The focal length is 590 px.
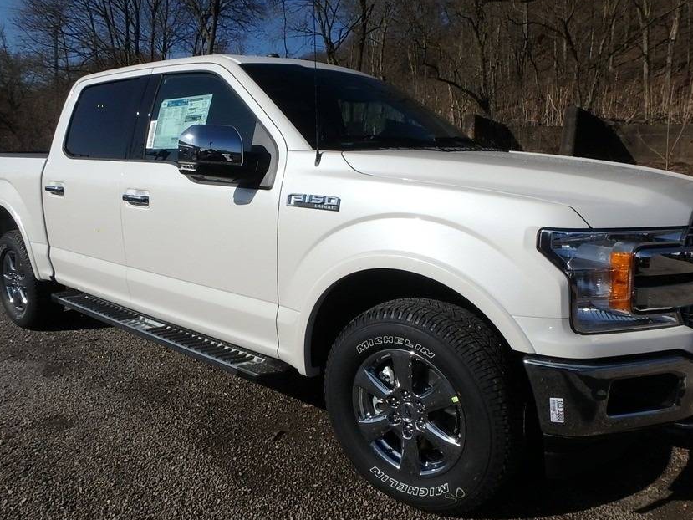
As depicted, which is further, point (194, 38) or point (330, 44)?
point (194, 38)

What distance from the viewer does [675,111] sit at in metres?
11.8

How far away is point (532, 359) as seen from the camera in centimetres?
212

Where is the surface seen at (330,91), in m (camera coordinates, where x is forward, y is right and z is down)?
(3.48, -0.09, -0.99)

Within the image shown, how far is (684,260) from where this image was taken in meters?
2.14

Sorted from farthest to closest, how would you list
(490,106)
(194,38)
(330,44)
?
(194,38), (490,106), (330,44)

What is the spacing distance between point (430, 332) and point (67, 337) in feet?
11.7

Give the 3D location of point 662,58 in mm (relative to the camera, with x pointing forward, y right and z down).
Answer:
(20609, 11038, -7020)

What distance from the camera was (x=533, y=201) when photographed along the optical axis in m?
2.13

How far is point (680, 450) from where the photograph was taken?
9.64 feet

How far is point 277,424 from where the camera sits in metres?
3.27

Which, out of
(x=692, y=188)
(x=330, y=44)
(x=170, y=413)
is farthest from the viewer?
(x=330, y=44)

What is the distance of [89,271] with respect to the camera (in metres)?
4.11

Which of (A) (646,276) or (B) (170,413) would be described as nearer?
(A) (646,276)

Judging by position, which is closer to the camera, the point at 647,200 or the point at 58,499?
the point at 647,200

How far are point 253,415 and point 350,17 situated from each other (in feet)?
41.9

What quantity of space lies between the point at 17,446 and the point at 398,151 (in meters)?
2.44

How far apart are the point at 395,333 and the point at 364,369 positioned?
0.28 m

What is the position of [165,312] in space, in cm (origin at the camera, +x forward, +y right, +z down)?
(356, -108, 31)

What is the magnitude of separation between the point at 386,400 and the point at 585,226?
1079 mm

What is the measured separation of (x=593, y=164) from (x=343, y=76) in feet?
5.47

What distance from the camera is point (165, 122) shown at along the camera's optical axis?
3637 millimetres

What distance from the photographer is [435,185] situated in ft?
7.83
